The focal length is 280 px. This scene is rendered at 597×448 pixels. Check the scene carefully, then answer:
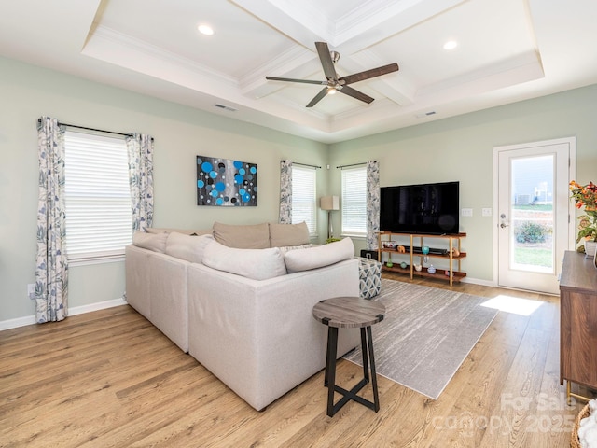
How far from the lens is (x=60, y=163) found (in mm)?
3188

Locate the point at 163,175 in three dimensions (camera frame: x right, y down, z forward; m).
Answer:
(-1.95, -0.69, 4.05)

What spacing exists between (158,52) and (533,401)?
15.3ft

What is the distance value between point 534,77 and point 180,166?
4807 mm

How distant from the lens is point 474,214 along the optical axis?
4.58 meters

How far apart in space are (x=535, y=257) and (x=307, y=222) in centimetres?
395

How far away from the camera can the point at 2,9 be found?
2236mm

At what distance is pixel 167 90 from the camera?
3664 mm

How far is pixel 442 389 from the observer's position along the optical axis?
1.89 meters

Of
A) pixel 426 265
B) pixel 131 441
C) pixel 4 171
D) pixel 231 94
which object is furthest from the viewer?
pixel 426 265

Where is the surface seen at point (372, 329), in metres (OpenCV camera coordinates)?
(0.75, 1.06, 2.84)

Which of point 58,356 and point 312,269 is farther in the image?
point 58,356

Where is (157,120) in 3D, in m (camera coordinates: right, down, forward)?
(-2.00, -1.46, 3.96)

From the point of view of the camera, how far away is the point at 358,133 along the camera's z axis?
5746 mm

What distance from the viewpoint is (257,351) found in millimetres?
1602

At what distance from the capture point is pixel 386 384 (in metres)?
1.96

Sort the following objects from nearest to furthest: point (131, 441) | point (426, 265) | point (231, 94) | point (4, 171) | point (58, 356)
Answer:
point (131, 441)
point (58, 356)
point (4, 171)
point (231, 94)
point (426, 265)

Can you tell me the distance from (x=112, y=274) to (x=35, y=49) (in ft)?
8.32

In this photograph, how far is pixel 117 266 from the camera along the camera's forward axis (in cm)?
367

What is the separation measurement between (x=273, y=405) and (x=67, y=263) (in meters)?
3.01

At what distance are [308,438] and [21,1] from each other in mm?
3642

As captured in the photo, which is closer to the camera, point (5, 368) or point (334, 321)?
point (334, 321)

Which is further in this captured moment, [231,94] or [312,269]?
[231,94]
